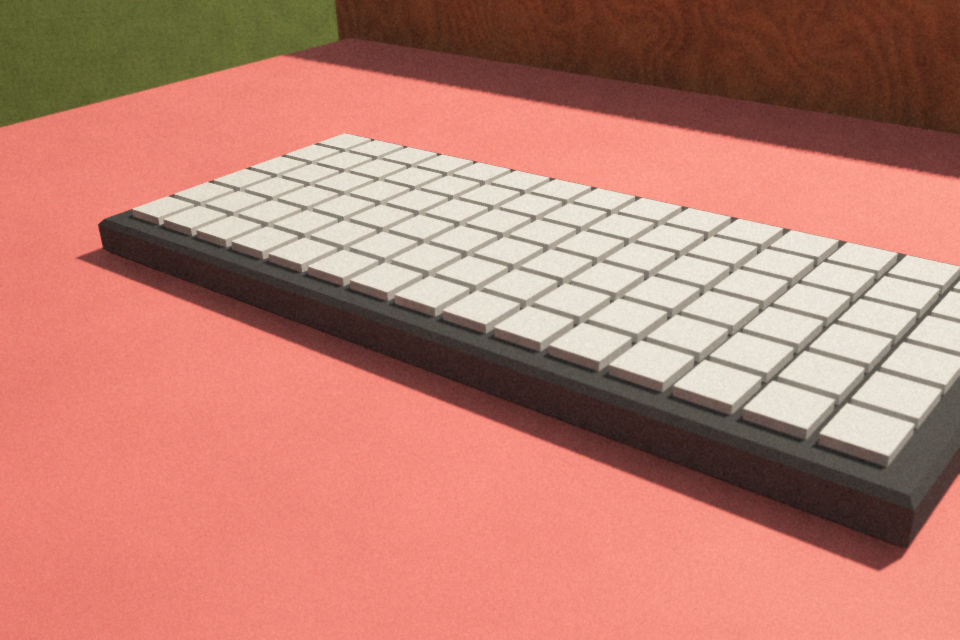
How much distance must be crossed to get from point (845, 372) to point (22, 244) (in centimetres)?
31.0

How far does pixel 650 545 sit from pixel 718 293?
4.05 inches

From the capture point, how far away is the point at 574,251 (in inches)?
13.66

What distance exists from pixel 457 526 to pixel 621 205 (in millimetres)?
171

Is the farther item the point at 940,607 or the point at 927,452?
the point at 927,452

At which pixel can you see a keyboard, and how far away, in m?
(602, 314), 0.305 m

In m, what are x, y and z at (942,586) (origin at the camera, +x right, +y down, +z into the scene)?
(0.096, 0.056, 0.224)

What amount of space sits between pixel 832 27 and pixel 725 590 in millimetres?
368

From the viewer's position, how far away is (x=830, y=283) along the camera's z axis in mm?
318

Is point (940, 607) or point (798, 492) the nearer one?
point (940, 607)

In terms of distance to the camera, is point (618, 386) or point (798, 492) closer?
point (798, 492)

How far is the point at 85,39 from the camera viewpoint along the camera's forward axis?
3187mm

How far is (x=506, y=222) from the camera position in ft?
1.220

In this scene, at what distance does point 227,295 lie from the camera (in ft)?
1.194

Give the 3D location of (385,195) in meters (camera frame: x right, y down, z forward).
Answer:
(-0.035, -0.046, 0.401)

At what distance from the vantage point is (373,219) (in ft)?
1.245

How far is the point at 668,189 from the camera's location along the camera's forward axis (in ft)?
1.457

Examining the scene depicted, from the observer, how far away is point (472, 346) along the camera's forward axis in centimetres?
29.8
